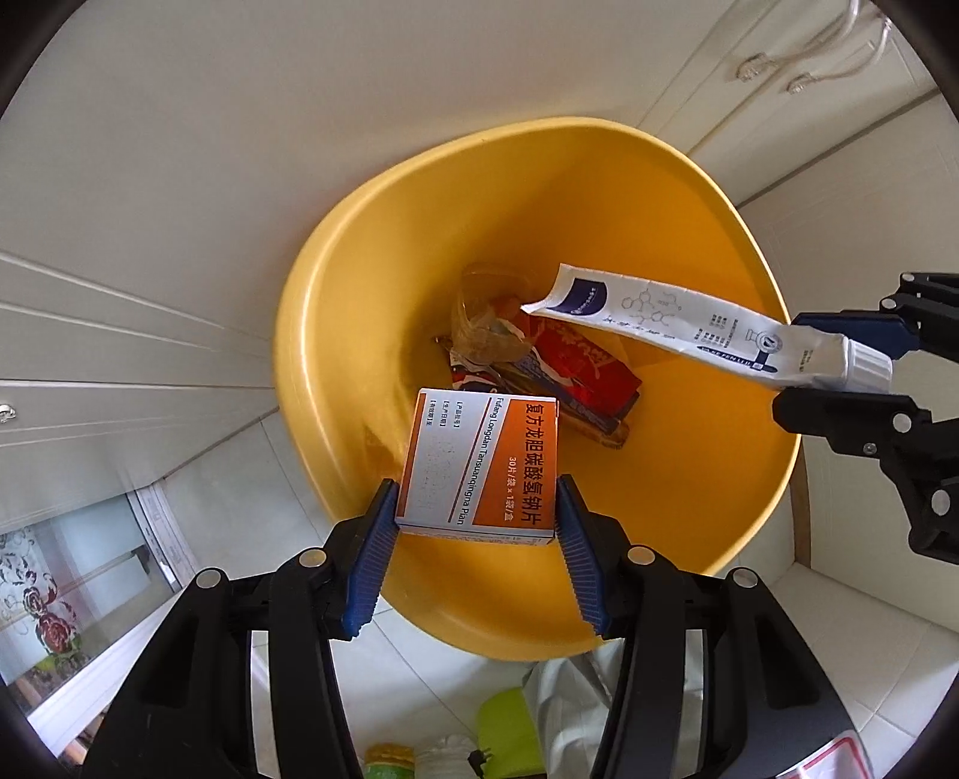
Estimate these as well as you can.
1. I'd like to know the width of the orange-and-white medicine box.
1.9 inches
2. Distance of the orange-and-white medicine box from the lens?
4.4 inches or so.
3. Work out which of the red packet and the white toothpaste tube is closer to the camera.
Going with the white toothpaste tube.
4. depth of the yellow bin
The yellow bin sits about 5.6 inches away.
